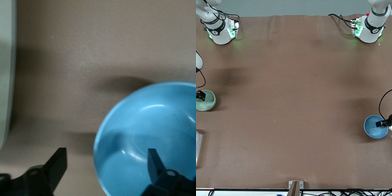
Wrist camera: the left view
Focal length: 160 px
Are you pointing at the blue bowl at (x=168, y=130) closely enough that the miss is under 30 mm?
No
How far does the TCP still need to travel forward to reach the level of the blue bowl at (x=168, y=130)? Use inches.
About 0.5 in
